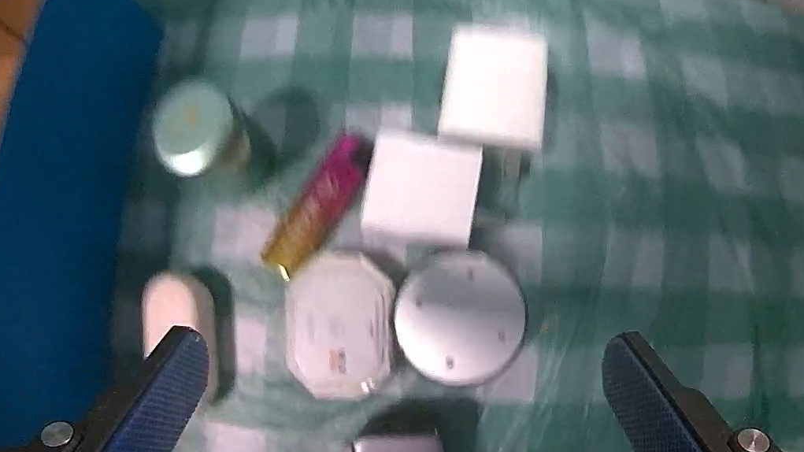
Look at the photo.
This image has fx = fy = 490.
[request] Would a 5 inches slot accommodate the round grey disc at (459,309) widthwise?
[a] Yes
[b] No
[reply] [a]
[request] What is the depth value of the round grey disc at (459,309)?
[a] 8 inches
[b] 4 inches
[reply] [a]
